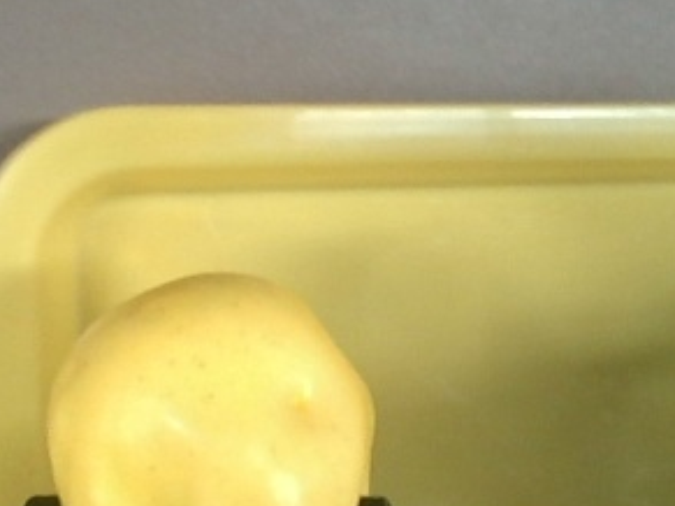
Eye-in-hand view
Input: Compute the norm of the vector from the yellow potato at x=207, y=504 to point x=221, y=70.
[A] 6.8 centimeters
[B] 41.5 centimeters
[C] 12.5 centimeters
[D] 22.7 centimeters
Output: [C]
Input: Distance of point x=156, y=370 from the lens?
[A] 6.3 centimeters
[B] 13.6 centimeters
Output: [B]
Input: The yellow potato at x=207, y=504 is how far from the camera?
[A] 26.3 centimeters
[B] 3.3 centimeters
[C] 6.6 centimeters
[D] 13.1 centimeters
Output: [D]
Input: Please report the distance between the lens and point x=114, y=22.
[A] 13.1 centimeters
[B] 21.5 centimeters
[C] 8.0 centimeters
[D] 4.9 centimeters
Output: [B]
